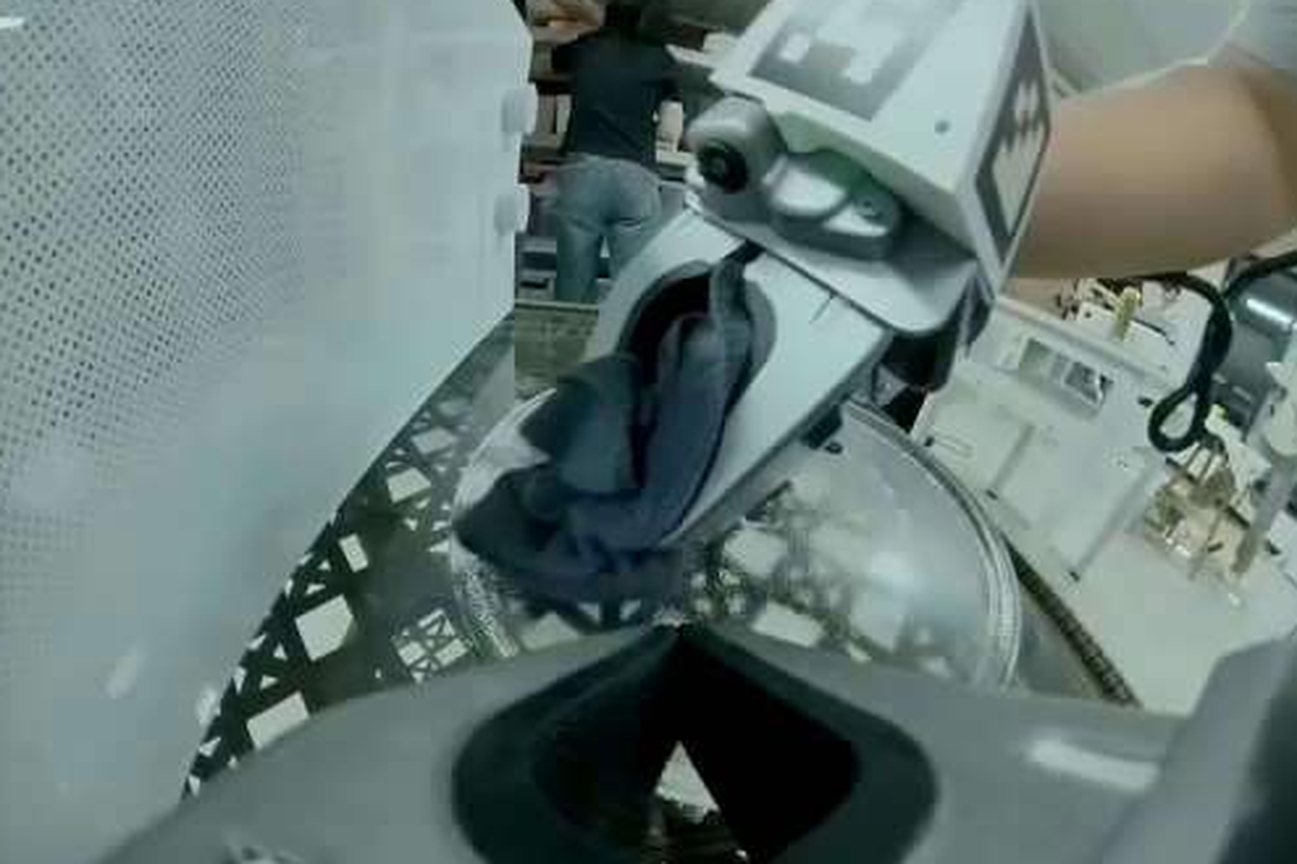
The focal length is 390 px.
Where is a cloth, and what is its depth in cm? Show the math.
Location: (626, 429)
Edge pixels: (536, 595), (742, 300)
Size in the image = √((742 - 536)² + (595 - 300)²) = 360 px
Actual size ≈ 12.3 cm
Depth = focal length · actual size / size in the image = 390 · 12.3 / 360 = 13.3 cm
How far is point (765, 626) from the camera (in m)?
0.14
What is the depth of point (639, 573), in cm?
12.9
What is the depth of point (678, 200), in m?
1.46
